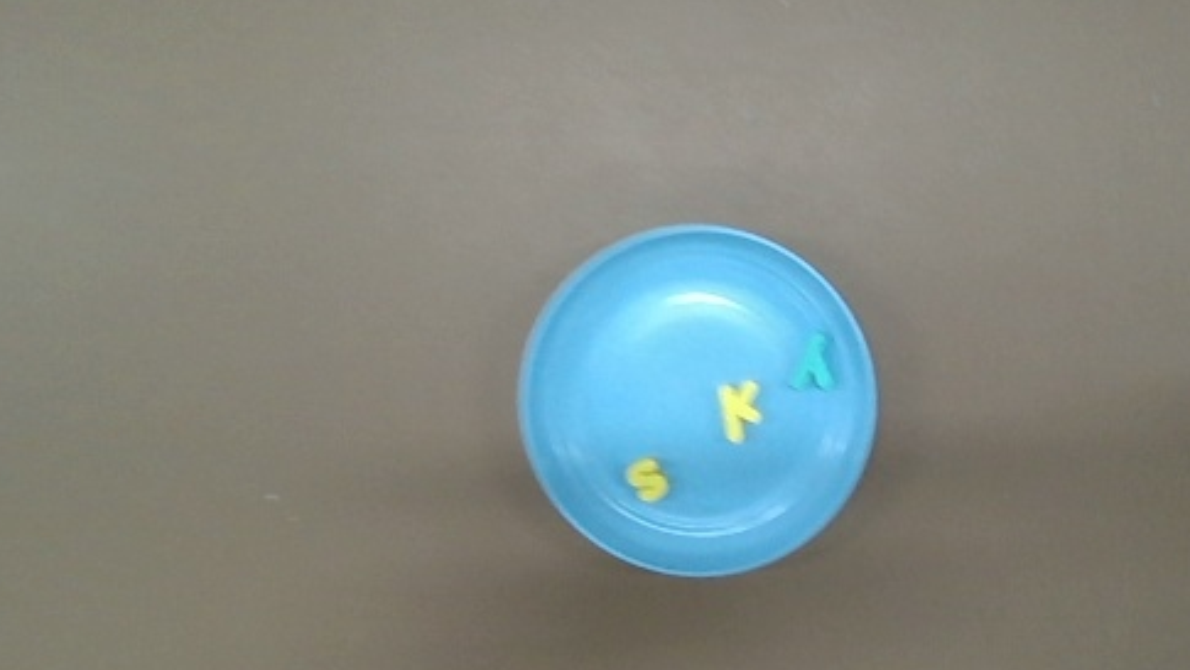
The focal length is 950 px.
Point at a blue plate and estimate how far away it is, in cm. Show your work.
Pixel: (698, 371)
Edge pixels: (521, 401), (874, 401)
Size in the image = 874 - 521 = 353 px
Physical size ≈ 19.7 cm
Depth = focal length × physical size / size in the image = 950 × 19.7 / 353 = 53.0 cm
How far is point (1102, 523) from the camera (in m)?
0.555
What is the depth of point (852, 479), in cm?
52.9
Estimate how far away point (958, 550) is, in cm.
55.8
